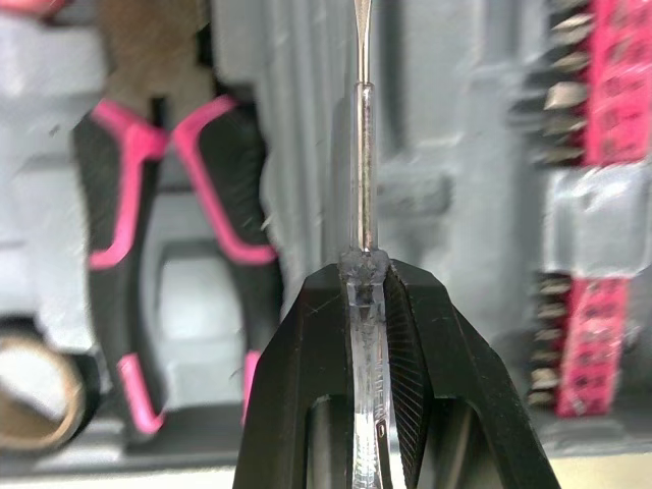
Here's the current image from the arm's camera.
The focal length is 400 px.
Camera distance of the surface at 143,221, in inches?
4.3 in.
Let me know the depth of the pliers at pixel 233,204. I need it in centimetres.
10.5 cm.
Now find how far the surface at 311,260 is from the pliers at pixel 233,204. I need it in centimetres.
2.6 cm.
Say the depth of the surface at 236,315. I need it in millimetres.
120 mm.
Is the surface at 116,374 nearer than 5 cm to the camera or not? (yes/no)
No.
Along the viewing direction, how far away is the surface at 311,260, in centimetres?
10.9 cm.
